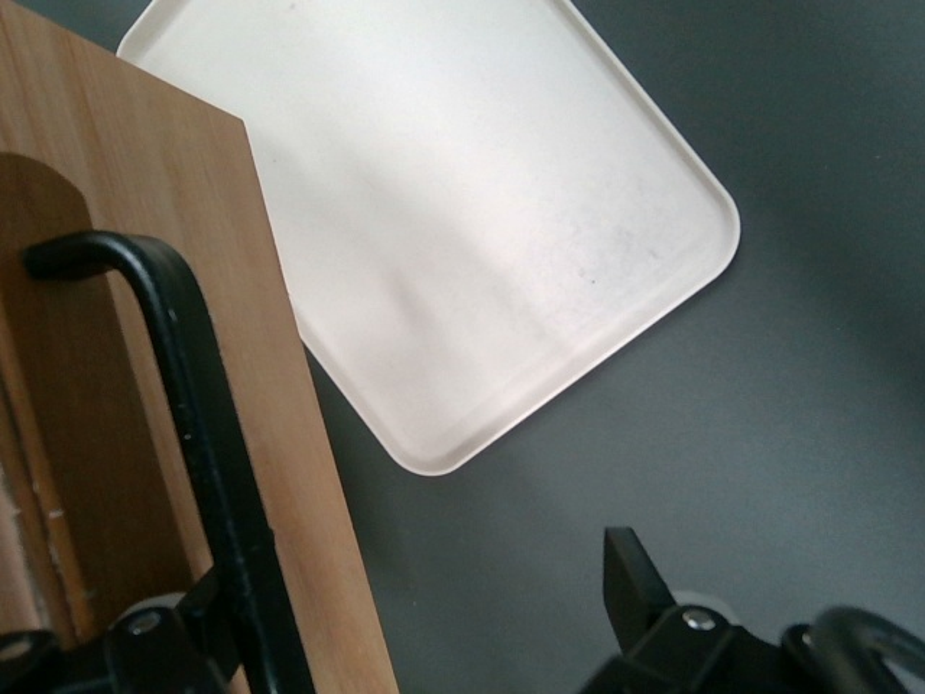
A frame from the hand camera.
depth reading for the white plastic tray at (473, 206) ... 36 cm
